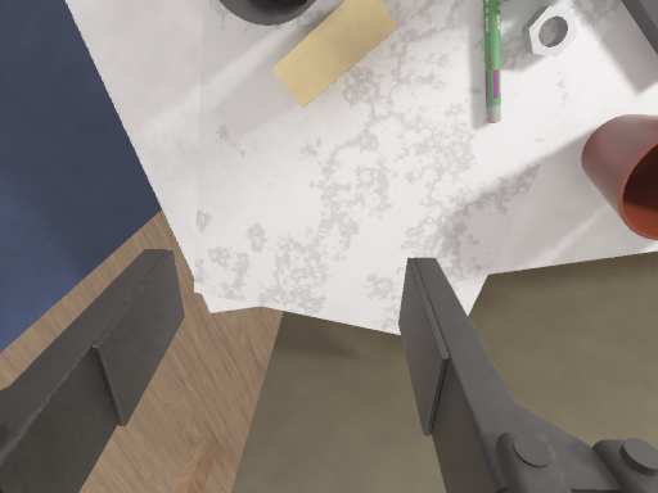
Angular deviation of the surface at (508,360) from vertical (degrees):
0
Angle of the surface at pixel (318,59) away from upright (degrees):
90
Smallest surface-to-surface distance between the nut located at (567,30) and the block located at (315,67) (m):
0.101
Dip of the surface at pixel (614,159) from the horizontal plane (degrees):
81
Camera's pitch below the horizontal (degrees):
61
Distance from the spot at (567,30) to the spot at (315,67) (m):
0.193
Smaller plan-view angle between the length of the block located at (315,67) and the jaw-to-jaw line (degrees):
40
